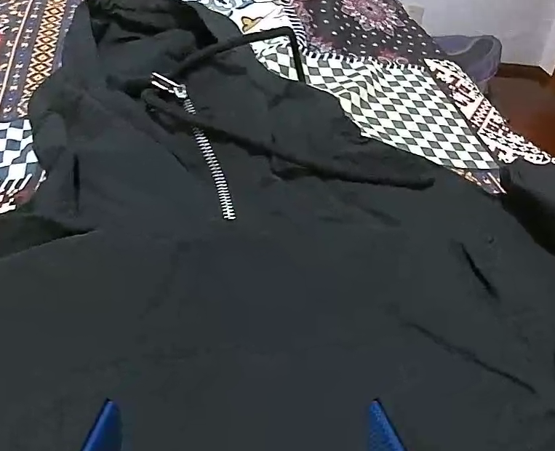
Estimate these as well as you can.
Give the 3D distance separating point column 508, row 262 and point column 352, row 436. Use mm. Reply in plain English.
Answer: The distance of point column 508, row 262 from point column 352, row 436 is about 177 mm.
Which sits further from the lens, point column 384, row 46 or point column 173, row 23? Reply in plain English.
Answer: Of point column 173, row 23 and point column 384, row 46, the camera is farther from point column 384, row 46.
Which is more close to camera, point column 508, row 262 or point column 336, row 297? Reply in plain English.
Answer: Depth-wise, of point column 508, row 262 and point column 336, row 297, the nearer is point column 336, row 297.
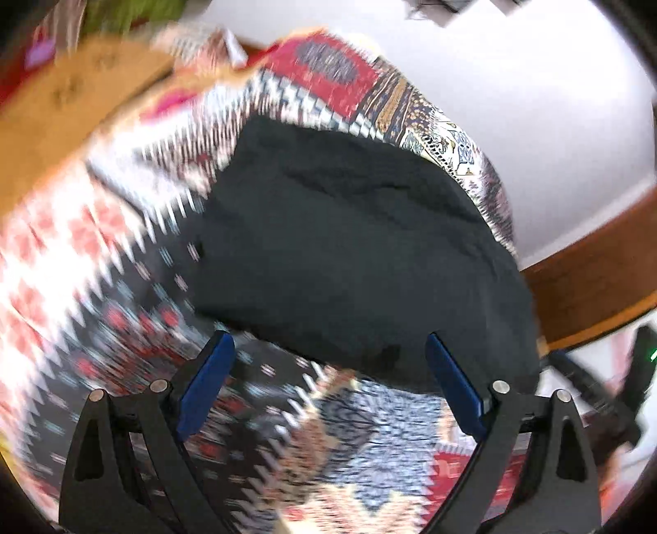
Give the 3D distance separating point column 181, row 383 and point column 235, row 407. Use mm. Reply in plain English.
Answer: The distance of point column 181, row 383 from point column 235, row 407 is about 58 mm.
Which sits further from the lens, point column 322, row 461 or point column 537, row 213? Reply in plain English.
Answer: Of point column 537, row 213 and point column 322, row 461, the camera is farther from point column 537, row 213.
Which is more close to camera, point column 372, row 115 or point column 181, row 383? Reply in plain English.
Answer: Depth-wise, of point column 372, row 115 and point column 181, row 383, the nearer is point column 181, row 383.
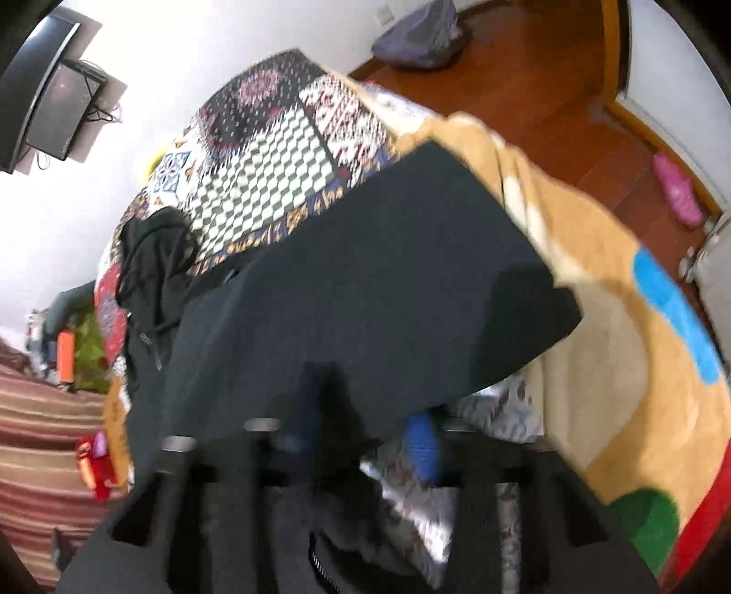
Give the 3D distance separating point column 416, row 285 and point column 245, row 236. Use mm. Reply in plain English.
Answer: The distance of point column 416, row 285 from point column 245, row 236 is about 273 mm.
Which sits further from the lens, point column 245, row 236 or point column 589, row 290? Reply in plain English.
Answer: Of point column 589, row 290 and point column 245, row 236, the camera is farther from point column 245, row 236.
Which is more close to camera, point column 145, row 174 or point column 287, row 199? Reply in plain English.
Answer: Depth-wise, of point column 145, row 174 and point column 287, row 199, the nearer is point column 287, row 199.
